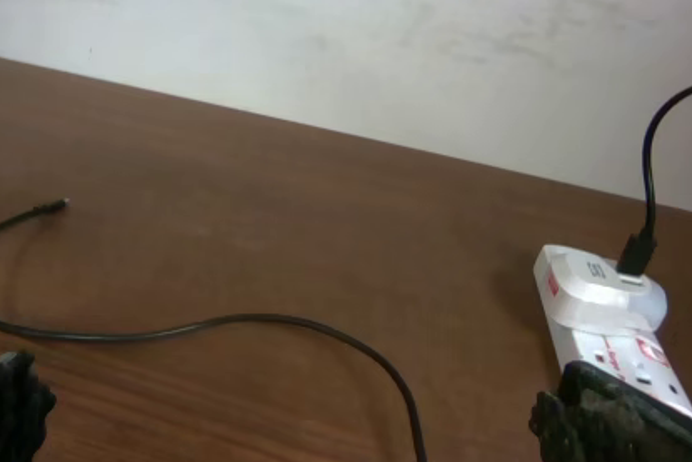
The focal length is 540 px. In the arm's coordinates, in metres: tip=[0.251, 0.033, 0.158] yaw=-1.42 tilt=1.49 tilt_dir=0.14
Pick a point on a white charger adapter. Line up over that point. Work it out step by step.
White charger adapter: pixel (607, 306)
Where the gripper would land: below the picture
Error right in the picture ≈ 0.213 m
Error up in the picture ≈ 0.195 m
Picture right, in the arm's axes = (cos(yaw), sin(yaw)) = (cos(-1.42), sin(-1.42)) = (0.150, -0.989)
Picture up, in the arm's axes = (-sin(yaw), cos(yaw)) = (0.989, 0.150)
Move = error right × picture right + error up × picture up = 0.213 × (0.150, -0.989) + 0.195 × (0.989, 0.150) = (0.225, -0.181) m
Target = tip + move = (0.251, 0.033) + (0.225, -0.181) = (0.476, -0.148) m
Length of the move = √(0.225² + (-0.181)²) = 0.289 m
Lined up to begin with (within 0.02 m)? 0.289 ≥ 0.02, so no
